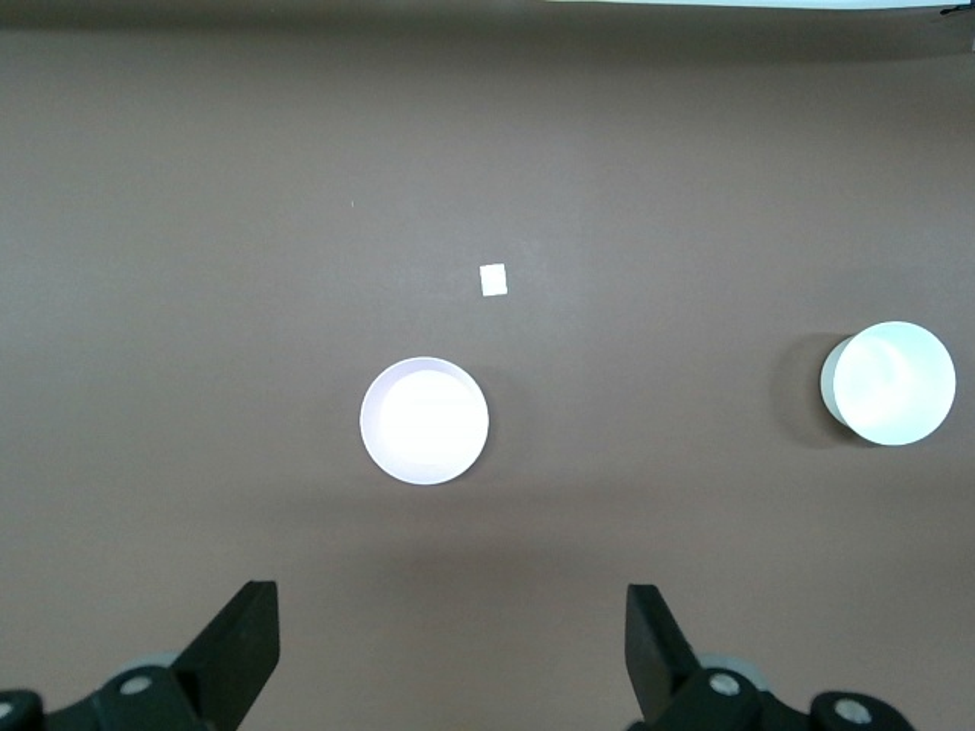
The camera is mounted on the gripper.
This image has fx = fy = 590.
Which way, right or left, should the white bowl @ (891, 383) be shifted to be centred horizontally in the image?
Left
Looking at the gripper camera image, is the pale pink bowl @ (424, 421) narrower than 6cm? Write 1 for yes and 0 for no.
0
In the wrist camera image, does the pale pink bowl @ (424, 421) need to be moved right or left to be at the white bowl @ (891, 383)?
Right
